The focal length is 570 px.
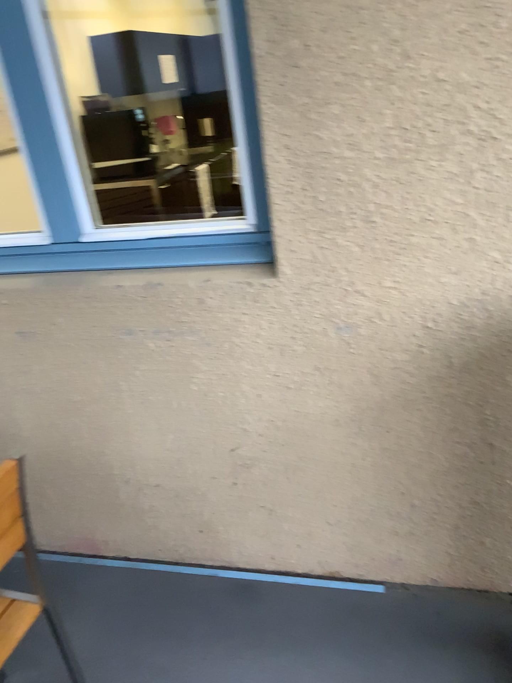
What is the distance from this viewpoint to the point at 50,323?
64.5 inches

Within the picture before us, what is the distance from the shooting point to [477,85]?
3.64ft

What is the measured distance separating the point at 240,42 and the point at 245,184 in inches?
13.1

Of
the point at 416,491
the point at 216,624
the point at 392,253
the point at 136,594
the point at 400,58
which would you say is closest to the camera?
the point at 400,58

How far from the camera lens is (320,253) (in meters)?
1.34

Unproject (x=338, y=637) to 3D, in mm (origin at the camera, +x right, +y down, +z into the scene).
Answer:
(235, 849, 1585)

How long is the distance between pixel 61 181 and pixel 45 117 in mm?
170

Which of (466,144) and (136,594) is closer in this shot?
(466,144)

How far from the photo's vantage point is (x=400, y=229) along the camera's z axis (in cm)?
127

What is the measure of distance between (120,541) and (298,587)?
0.63 m

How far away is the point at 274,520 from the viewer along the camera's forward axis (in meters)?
1.74

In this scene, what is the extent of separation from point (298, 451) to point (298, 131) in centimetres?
86

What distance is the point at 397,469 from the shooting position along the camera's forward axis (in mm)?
1546

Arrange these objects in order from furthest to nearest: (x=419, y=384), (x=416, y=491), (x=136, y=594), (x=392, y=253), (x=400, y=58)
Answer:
(x=136, y=594), (x=416, y=491), (x=419, y=384), (x=392, y=253), (x=400, y=58)

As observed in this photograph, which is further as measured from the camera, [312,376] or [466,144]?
[312,376]

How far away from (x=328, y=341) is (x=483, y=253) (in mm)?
416

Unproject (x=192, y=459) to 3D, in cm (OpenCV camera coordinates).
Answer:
(-19, 38, 171)

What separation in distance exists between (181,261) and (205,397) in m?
0.39

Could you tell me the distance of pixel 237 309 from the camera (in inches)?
57.4

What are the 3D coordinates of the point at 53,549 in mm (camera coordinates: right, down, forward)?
(-725, 775, 2037)

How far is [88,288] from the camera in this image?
1.55 metres

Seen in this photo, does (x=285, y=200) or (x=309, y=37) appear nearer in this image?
(x=309, y=37)

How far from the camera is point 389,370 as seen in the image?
1426mm
